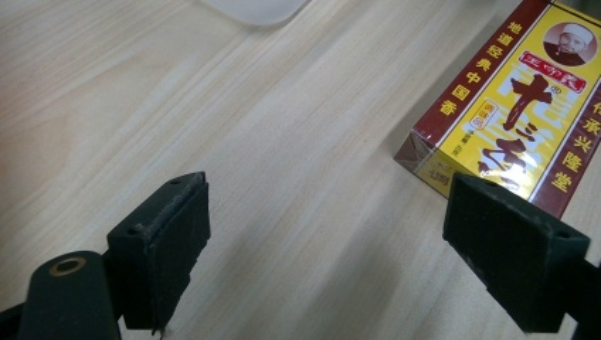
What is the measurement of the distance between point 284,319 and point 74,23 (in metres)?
0.186

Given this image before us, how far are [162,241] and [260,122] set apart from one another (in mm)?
89

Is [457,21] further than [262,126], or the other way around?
[457,21]

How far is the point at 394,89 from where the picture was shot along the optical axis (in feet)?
0.514

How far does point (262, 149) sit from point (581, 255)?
0.111 metres

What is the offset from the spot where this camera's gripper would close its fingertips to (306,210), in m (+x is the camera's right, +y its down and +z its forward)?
(-0.007, 0.009, 0.015)

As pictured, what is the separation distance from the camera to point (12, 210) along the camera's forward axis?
0.124 metres

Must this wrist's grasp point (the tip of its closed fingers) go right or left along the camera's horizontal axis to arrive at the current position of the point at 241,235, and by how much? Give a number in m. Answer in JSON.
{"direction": "left", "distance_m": 0.033}

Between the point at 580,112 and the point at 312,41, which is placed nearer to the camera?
the point at 580,112

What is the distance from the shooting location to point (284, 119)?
14.7 centimetres

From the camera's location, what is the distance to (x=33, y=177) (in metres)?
0.130

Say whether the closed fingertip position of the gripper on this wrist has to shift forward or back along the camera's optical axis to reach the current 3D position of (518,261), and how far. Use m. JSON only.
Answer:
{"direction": "back", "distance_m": 0.044}

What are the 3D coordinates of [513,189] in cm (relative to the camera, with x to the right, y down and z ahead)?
(7.7, 0.7, 11.0)

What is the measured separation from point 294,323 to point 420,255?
5.6cm

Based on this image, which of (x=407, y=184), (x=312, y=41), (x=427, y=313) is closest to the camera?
(x=427, y=313)

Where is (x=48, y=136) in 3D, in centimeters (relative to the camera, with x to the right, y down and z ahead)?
(-11.4, -1.5, 13.8)

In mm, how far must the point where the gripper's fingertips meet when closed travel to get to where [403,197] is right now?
40

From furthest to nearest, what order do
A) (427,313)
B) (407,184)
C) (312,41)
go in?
(312,41) → (407,184) → (427,313)

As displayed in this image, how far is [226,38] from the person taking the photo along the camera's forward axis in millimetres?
166

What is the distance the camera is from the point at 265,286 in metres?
0.116

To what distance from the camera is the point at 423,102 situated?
0.505 ft

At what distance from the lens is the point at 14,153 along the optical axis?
0.134 meters

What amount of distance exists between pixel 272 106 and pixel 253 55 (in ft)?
0.113

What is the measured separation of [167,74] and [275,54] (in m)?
0.056

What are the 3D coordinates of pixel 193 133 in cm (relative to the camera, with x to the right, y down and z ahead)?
(-4.9, -1.7, 14.1)

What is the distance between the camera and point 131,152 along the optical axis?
5.37 inches
